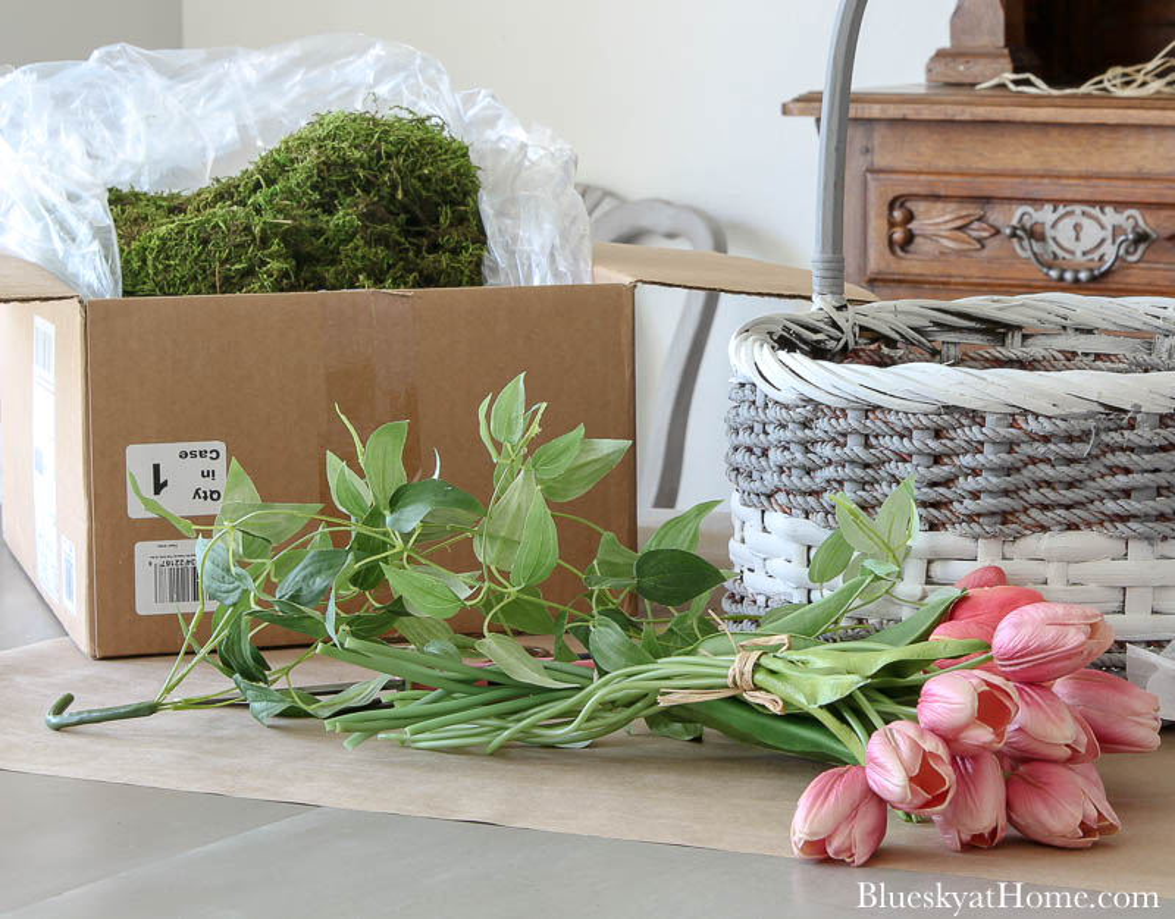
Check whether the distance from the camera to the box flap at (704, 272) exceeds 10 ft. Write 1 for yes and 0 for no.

0

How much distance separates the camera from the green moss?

4.3 ft.

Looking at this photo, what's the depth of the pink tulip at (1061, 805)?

3.1 ft.

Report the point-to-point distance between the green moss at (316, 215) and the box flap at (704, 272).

0.7 ft.

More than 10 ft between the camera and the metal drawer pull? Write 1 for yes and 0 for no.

0

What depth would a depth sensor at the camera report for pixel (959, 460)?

3.6 ft.

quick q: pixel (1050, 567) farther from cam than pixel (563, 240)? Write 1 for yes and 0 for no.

0

